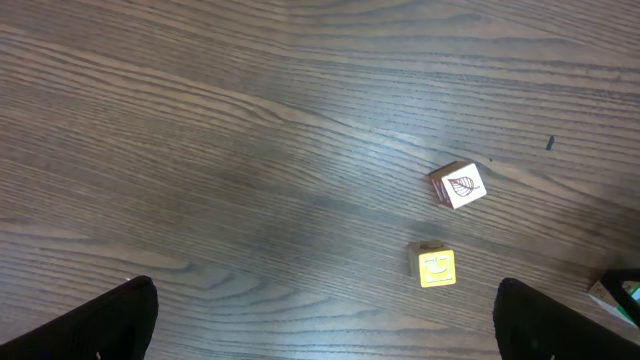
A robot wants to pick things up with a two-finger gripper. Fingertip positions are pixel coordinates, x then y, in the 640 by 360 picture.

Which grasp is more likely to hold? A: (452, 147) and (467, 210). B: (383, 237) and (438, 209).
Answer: A

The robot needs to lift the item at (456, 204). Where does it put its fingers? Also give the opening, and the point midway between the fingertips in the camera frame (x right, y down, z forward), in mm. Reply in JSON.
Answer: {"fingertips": [[423, 197], [479, 169]], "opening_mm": 56, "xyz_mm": [117, 2, 290]}

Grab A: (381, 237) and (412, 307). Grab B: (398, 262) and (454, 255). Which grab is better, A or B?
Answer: B

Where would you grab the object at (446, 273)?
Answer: [[424, 292], [428, 224]]

